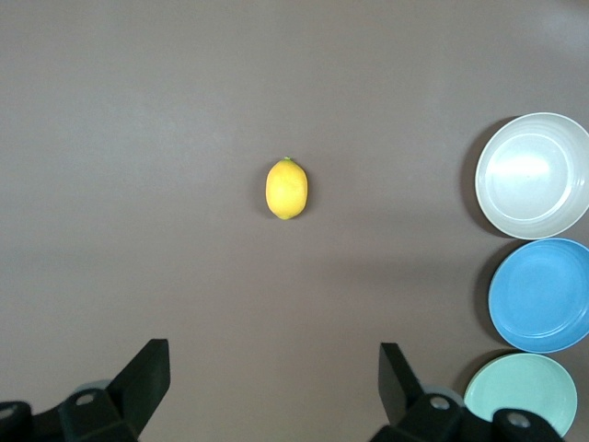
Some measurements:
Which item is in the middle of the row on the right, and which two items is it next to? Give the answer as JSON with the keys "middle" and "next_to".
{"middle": "blue plate", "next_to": ["white plate", "mint-green plate"]}
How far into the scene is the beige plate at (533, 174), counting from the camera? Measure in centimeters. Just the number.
56.7
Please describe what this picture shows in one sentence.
A yellow lemon sits on a plain grey surface, with a white, a blue and a mint-green plate lined up along the right side and two black gripper fingers at the bottom.
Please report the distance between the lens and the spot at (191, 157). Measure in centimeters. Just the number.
55.9
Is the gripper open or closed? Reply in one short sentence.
The gripper is open.
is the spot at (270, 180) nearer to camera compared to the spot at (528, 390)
Yes.
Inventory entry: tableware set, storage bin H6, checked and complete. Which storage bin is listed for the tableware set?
Bin H6
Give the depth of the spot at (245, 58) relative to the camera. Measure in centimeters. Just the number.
54.1
